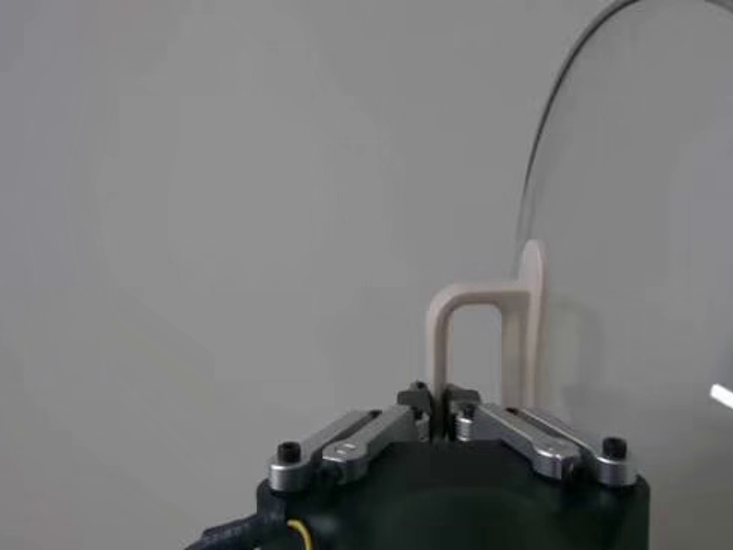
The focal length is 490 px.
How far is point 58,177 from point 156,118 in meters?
0.137

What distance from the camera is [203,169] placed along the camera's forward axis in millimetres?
542

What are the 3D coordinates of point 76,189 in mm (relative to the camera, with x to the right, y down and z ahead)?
(-320, -95, 573)

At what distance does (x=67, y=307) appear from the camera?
617 millimetres

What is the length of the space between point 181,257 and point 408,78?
1.042ft

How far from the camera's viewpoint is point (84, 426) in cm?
66.3

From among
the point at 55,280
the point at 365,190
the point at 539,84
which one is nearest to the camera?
the point at 539,84

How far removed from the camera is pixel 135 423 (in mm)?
649

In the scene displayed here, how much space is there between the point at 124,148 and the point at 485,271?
1.346ft

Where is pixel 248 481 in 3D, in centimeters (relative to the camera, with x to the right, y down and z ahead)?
(-15.0, 26.6, 64.3)

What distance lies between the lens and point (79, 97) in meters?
0.544

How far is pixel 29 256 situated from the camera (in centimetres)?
60.7

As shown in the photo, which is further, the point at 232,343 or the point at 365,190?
the point at 232,343

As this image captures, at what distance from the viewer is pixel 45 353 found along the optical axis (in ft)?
2.102

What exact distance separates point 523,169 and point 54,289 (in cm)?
55.6

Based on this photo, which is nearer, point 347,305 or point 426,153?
point 426,153

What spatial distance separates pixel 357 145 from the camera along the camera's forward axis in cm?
50.5

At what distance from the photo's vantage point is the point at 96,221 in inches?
22.84

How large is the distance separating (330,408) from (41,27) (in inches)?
19.97

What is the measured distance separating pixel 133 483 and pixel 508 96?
666 mm

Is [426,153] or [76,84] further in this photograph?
[76,84]

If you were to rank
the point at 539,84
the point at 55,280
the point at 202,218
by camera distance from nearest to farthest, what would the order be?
1. the point at 539,84
2. the point at 202,218
3. the point at 55,280

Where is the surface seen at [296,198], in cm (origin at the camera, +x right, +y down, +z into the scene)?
(-7.3, -8.2, 53.2)
